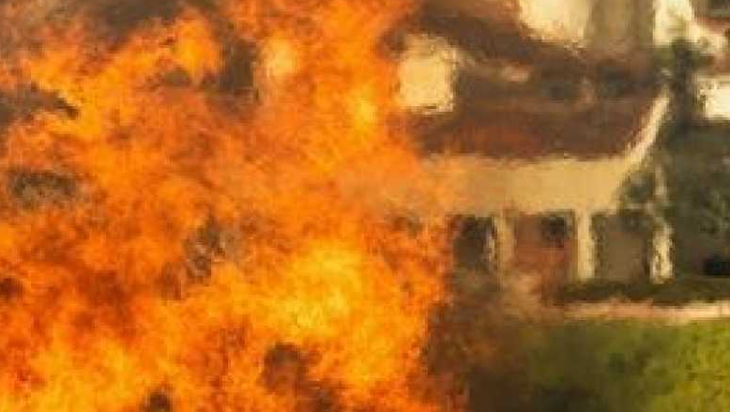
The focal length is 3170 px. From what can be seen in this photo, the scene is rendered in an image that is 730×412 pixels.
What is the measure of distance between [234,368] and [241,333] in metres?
0.41

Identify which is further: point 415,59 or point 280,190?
point 415,59

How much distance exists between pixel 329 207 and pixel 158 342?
17.7ft

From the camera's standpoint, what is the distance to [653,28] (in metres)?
67.4

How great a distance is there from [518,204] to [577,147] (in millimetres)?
2897

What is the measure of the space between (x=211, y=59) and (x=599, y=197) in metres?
21.9

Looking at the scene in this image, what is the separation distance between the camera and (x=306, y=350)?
34.4m

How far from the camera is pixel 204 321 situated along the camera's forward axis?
32.4 metres

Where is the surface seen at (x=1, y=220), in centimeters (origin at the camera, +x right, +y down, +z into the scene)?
(-399, 15, 3479)

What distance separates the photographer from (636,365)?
2151 inches

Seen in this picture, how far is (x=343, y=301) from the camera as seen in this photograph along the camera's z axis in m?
33.8

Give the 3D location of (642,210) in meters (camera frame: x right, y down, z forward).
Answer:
(5.31, 0.09, 60.64)

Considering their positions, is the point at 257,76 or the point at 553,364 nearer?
the point at 257,76

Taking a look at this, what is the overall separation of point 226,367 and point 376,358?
2855mm

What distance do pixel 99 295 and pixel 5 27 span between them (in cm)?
1179

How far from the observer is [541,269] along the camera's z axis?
5553cm

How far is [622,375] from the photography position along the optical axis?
54326 millimetres

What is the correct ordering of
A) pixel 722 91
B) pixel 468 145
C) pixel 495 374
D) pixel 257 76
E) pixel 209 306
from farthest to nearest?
1. pixel 722 91
2. pixel 468 145
3. pixel 495 374
4. pixel 257 76
5. pixel 209 306

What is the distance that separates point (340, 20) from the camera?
37.6 m

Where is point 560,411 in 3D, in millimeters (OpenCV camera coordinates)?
(3046, 3199, 49308)

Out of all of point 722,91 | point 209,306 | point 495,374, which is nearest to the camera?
point 209,306

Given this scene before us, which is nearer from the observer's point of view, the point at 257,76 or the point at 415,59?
the point at 257,76

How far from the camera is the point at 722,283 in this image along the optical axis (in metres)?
58.0
